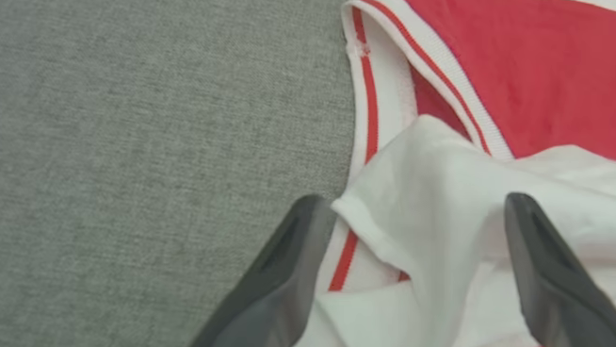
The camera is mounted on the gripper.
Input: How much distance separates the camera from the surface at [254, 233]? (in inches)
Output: Around 5.4 inches.
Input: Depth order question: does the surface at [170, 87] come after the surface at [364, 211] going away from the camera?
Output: Yes
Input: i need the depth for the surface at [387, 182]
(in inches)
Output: The surface at [387, 182] sits about 5.2 inches away.
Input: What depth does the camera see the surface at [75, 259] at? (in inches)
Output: Close to 5.2 inches.
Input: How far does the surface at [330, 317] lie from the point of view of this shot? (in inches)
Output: Around 4.7 inches.
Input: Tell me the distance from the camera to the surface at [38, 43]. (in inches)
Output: That's 6.5 inches.
